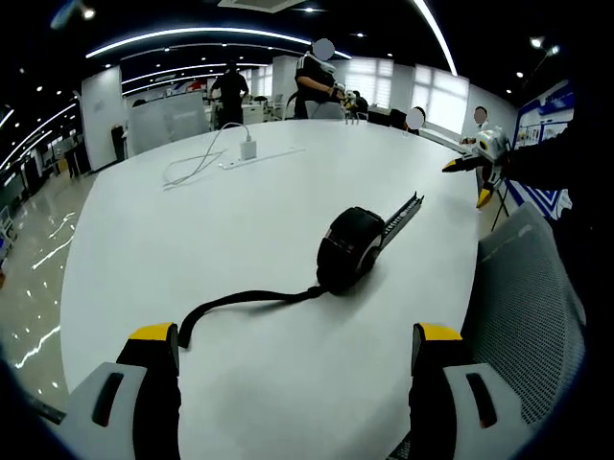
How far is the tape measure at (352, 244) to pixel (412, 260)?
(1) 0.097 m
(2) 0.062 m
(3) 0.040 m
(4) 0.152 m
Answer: (4) 0.152 m
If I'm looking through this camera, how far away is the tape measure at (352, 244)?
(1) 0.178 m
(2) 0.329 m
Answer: (1) 0.178 m
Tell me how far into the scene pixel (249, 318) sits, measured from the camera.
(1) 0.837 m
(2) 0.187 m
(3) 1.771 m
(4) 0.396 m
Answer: (2) 0.187 m
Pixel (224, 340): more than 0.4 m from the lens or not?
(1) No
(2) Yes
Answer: (1) No
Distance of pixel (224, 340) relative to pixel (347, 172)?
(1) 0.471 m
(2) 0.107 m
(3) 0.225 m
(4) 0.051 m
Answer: (1) 0.471 m
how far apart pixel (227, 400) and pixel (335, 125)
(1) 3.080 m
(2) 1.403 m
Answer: (2) 1.403 m
